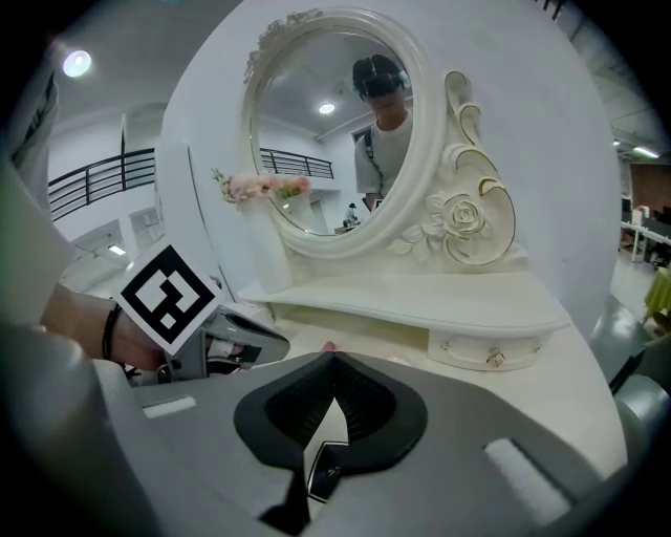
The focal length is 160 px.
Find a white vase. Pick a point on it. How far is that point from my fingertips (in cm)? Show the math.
Where the fingertips would meet: at (324, 346), depth ≈ 10.7 cm
White vase: at (268, 254), depth ≈ 36.9 cm
Ahead = object depth - fingertip depth = 36.9 - 10.7 = 26.2 cm
Right of the fingertips ≈ -15.3 cm
Down from the fingertips ≈ -9.6 cm
Straight-line distance = sqrt(ahead^2 + right^2 + down^2) = sqrt(26.2^2 + (-15.3)^2 + (-9.6)^2) = 31.8 cm
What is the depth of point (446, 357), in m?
0.175
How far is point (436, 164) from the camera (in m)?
0.183
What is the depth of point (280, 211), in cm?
43.3
